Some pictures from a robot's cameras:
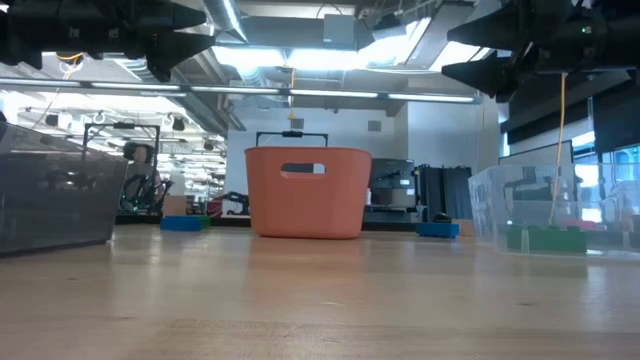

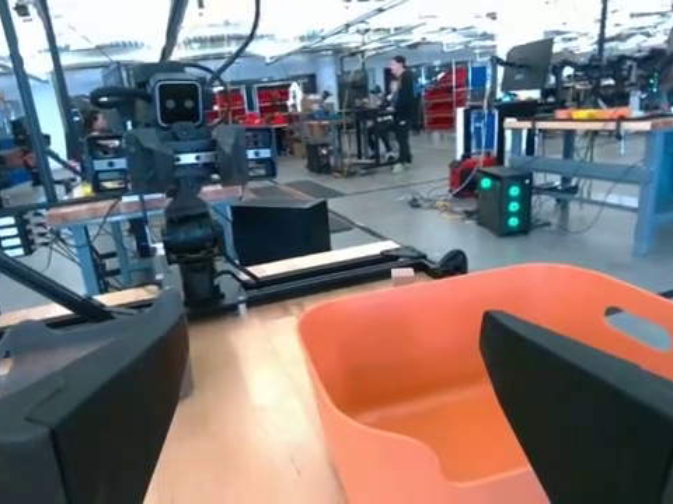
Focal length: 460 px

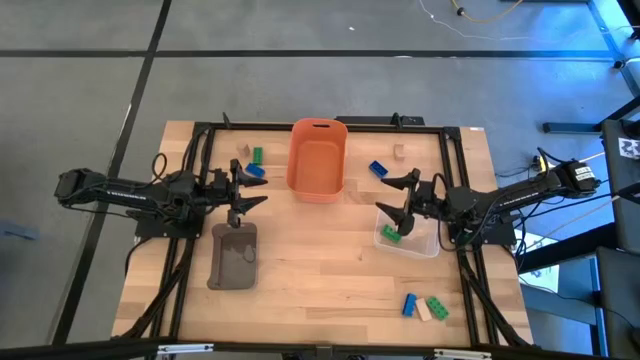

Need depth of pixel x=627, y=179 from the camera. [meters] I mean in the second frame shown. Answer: It's about 3.14 m away.
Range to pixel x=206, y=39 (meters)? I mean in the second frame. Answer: That's 4.35 m.
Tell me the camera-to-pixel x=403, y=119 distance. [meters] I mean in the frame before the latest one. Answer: Maybe 5.26 m.
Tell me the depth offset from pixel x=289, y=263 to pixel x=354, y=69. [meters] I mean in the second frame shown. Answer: Pixel x=354, y=69 is farther by 4.39 m.
